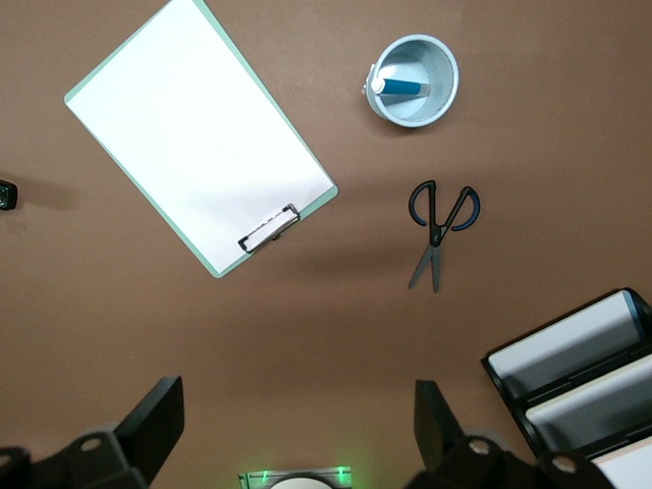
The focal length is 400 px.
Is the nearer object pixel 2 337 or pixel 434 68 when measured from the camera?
pixel 434 68

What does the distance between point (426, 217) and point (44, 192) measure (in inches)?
20.98

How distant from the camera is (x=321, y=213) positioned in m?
0.550

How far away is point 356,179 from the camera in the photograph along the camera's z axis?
536 millimetres

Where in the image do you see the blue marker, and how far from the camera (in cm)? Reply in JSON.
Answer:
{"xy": [404, 88], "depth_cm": 43.3}

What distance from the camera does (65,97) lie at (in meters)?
0.506

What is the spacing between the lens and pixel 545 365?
1.968 feet

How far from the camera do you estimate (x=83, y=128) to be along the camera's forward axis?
51.8cm

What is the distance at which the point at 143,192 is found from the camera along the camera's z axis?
1.776 feet

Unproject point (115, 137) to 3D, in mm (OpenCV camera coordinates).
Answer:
(-283, -145, 519)

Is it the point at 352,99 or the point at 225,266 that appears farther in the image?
the point at 225,266

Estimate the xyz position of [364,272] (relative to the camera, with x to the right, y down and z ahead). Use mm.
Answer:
(52, 38, 575)

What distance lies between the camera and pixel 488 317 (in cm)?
59.6

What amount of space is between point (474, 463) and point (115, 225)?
0.577 m

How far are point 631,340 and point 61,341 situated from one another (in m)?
0.871

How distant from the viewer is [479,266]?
0.571 metres

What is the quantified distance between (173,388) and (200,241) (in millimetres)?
444

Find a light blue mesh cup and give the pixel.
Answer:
(443, 63)

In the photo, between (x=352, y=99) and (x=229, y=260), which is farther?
(x=229, y=260)
